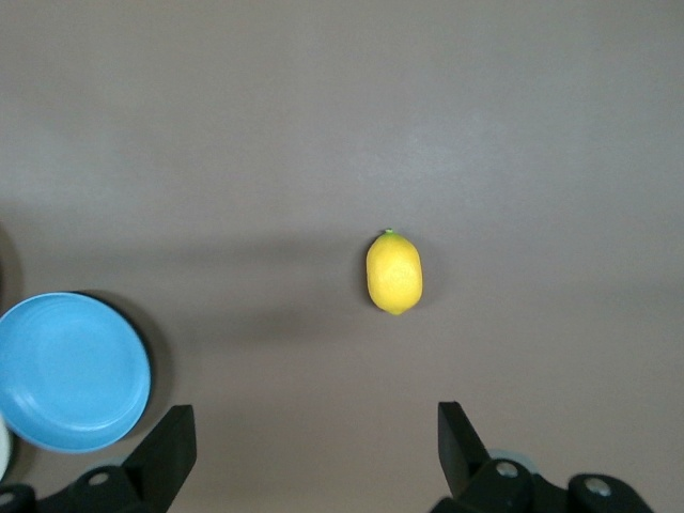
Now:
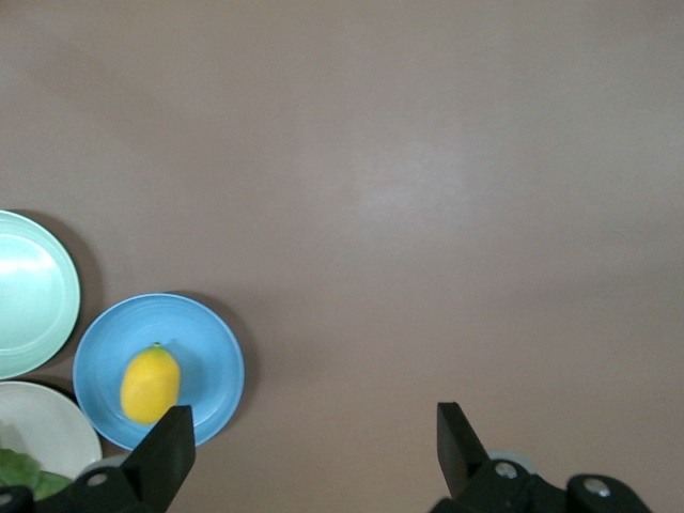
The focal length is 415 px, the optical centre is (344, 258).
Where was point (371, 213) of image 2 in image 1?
[300, 229]
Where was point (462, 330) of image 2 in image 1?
[391, 367]
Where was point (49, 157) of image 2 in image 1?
out of view
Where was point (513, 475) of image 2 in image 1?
on the gripper
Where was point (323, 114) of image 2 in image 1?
[255, 117]
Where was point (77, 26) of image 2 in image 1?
out of view
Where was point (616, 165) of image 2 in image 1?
[597, 200]
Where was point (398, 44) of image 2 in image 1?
[346, 40]
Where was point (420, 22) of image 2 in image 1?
[375, 16]
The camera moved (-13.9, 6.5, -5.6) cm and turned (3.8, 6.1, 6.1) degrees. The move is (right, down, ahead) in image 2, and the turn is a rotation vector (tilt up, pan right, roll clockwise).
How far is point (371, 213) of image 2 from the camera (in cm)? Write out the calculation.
In image 1: (300, 229)
Lens distortion: small
With the camera's turn undone = (300, 229) rotated by (-3.8, -6.1, -6.1) degrees = (253, 264)
Disparity in x = 253 − 371 = -118 px
Pixels from centre = 253 − 344 = -91 px
Depth = (focal length × move right − pixels from centre × move ahead) ÷ disparity = (415 × (-13.9) − (-91) × (-5.6)) ÷ (-118) = (-5768.5 − 509.6) ÷ (-118) = -6278.1 ÷ (-118) = 53.2 cm
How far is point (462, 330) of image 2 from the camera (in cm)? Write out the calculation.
In image 1: (391, 367)
Lens distortion: small
With the camera's turn undone = (391, 367) rotated by (-3.8, -6.1, -6.1) degrees = (360, 393)
Disparity in x = 360 − 462 = -102 px
Pixels from centre = 360 − 344 = 16 px
Depth = (focal length × move right − pixels from centre × move ahead) ÷ disparity = (415 × (-13.9) − 16 × (-5.6)) ÷ (-102) = (-5768.5 − (-89.6)) ÷ (-102) = -5678.9 ÷ (-102) = 55.7 cm
